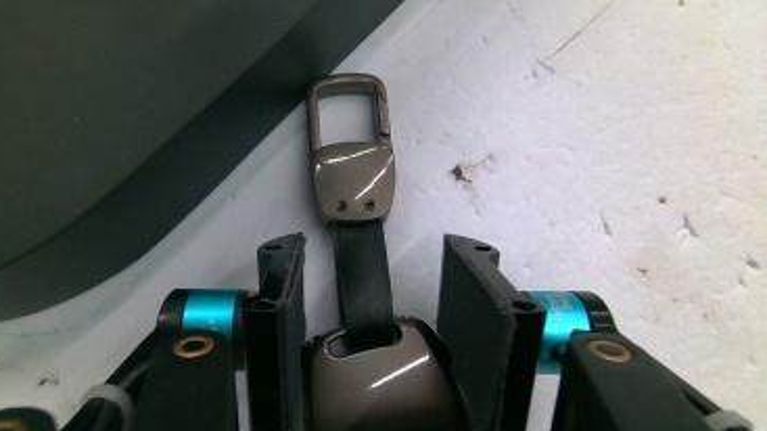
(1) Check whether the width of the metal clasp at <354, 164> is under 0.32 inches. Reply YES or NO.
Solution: NO.
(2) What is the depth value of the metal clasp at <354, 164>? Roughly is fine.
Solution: About 11 centimeters.
